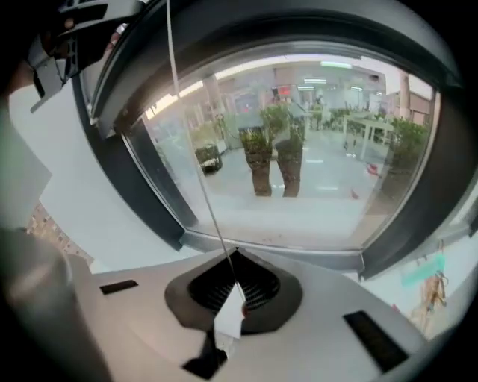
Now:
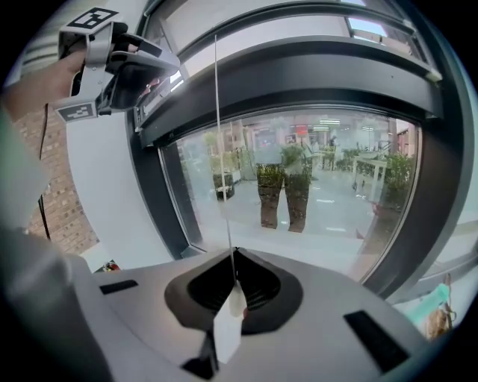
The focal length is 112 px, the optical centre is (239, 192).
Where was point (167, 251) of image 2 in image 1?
[162, 241]
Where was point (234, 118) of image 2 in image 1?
[202, 67]
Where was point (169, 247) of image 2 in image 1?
[163, 237]
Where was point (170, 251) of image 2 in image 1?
[166, 241]
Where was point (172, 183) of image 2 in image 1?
[148, 170]
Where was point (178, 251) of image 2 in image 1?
[175, 239]
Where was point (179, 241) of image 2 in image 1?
[173, 229]
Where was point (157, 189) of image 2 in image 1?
[133, 182]
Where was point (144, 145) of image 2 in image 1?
[104, 136]
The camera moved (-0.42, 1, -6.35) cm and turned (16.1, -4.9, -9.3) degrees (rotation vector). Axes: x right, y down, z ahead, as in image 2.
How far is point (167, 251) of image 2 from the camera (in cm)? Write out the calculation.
Same point in image 1: (162, 241)
Lens distortion: too large to triangulate
Depth ≈ 49.4 cm
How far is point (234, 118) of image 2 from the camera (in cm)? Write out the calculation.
Same point in image 1: (202, 67)
Lens distortion: too large to triangulate
Depth ≈ 23.7 cm
